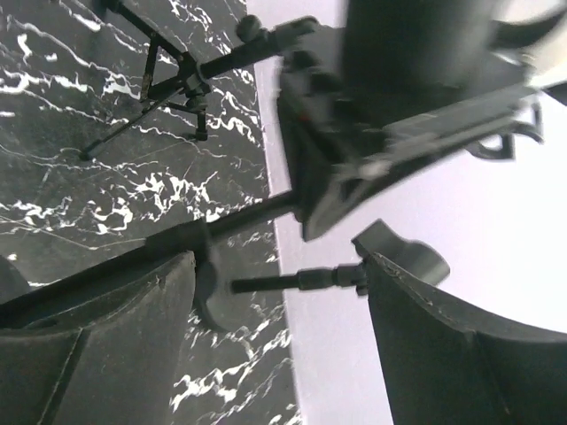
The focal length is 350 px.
Question: Tool tip moves 30cm along its heading. Still short of the small tripod at (x=262, y=44) afterwards?
Answer: No.

Question: By how much, and which way, is the small tripod at (x=262, y=44) off to the side of the gripper?
Answer: Left: 1.7cm.

